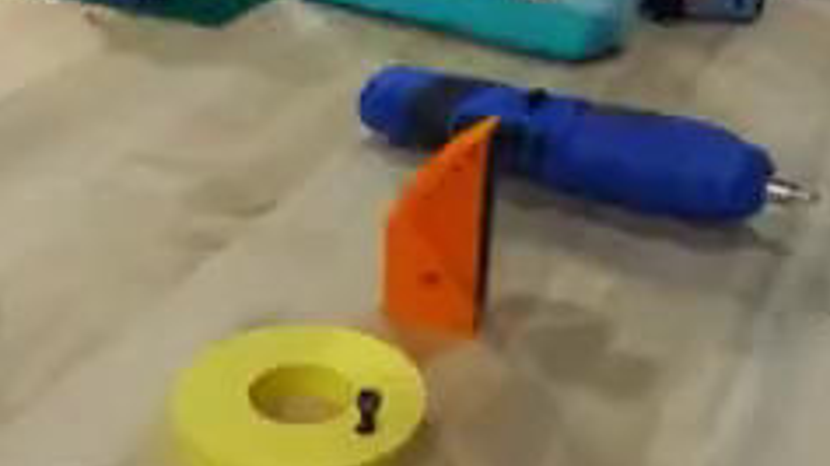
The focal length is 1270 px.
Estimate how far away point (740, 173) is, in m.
0.579
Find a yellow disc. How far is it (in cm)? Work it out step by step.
Location: (299, 404)
Endpoints: (173, 418), (422, 418)
Apparent size = 422 - 173 = 249 px
Actual size ~ 8.5 cm
Distance from the camera = focal length * actual size / apparent size = 1270 * 8.5 / 249 = 43.4 cm
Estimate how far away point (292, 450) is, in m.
0.427
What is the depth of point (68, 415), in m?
0.460
